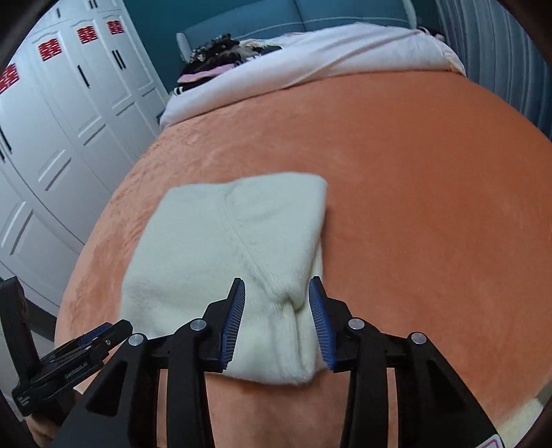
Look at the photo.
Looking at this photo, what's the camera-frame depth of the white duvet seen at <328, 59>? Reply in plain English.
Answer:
From the lens, the white duvet seen at <328, 59> is about 27.3 in away.
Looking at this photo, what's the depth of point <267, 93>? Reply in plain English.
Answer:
From the lens, point <267, 93> is about 30.2 in away.
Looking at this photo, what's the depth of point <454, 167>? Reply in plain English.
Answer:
From the lens, point <454, 167> is about 11.8 in away.
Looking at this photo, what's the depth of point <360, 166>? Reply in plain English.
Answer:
From the lens, point <360, 166> is about 14.2 in away.
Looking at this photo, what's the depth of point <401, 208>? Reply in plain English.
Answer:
From the lens, point <401, 208> is about 11.3 in away.
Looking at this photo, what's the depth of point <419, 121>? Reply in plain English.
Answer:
From the lens, point <419, 121> is about 16.1 in away.
